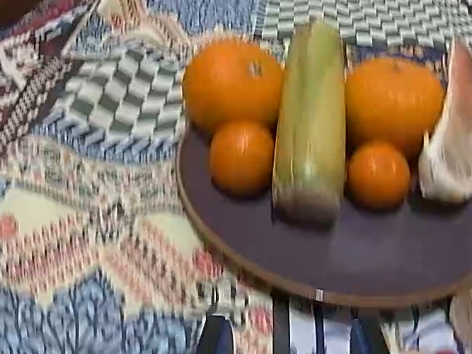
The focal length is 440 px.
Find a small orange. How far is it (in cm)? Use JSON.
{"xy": [377, 169], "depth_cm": 22.0}
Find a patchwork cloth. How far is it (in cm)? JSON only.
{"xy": [19, 268], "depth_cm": 17.4}
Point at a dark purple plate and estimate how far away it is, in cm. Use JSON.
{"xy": [412, 255], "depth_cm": 21.3}
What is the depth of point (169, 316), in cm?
17.9
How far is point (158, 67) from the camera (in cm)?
30.9
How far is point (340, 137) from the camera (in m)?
0.21
